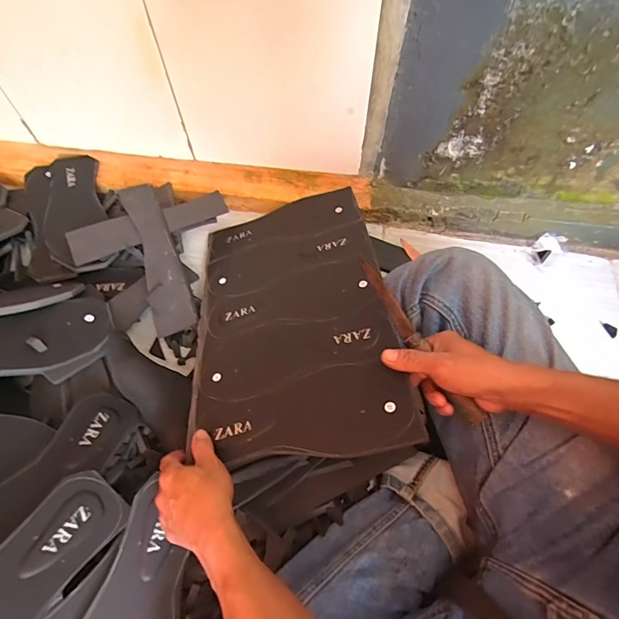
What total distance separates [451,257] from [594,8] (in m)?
0.325

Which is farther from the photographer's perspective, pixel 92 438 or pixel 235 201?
pixel 235 201

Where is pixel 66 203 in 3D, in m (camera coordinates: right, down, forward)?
(-0.419, -0.183, 0.680)

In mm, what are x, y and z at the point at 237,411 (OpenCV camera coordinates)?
(-84, 119, 460)

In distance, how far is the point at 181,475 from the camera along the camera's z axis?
0.381 m

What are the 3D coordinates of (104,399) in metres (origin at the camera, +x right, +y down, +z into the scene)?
(-0.263, 0.115, 0.505)

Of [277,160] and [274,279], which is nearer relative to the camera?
[274,279]

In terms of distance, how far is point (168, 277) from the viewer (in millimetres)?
601

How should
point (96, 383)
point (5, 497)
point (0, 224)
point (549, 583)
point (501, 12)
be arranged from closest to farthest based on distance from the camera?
point (549, 583)
point (5, 497)
point (501, 12)
point (96, 383)
point (0, 224)

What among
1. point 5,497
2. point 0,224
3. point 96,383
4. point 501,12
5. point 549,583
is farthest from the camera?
point 0,224

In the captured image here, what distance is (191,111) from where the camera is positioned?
2.068 feet

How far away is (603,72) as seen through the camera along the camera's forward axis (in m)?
0.506

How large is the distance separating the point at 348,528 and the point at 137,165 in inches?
27.35

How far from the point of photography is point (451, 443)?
1.488ft

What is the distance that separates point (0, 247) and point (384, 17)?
0.667m

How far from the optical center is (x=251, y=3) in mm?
483

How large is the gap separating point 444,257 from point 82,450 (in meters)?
0.477

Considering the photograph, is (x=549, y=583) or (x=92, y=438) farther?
(x=92, y=438)

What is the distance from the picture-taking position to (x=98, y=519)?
402 millimetres

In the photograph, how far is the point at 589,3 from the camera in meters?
0.446

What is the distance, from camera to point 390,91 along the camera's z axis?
0.567m

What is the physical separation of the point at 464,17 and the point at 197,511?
62.1 cm

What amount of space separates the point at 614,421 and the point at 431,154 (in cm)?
47.2
